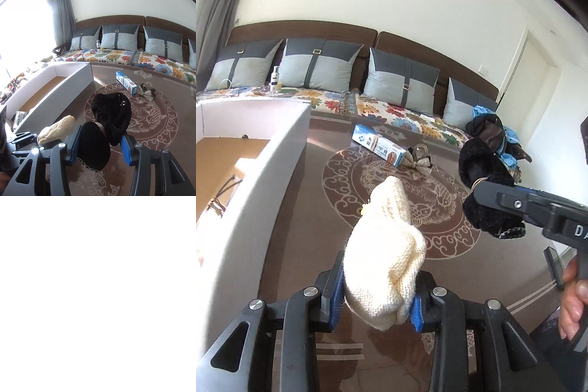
[request] I want the one farther from the camera, the cream knitted sock seen at <386, 250> or the spot at pixel <284, 277>.
[reply] the spot at pixel <284, 277>
[request] Is distance camera to the spot at pixel <355, 282> smaller than 37 mm? (yes/no)
[reply] no
[request] What is the Euclidean distance between the cream knitted sock seen at <386, 250> and the glittery bow clip seen at <419, 159>?
[reply] 381 mm
[request] Out of the glittery bow clip seen at <419, 159> and the white box seen at <268, 178>, which one is the farther away?
[reply] the glittery bow clip
[request] The black bow seen at <483, 162> to the white box seen at <268, 178>, how far?
[reply] 217 mm
[request] is the black bow seen at <483, 162> behind the spot at pixel <385, 100> depth-wise
(yes/no)
[reply] no
[request] Length of the straight line joining the spot at pixel <355, 282> and the spot at pixel <276, 73>?
[reply] 1194 mm
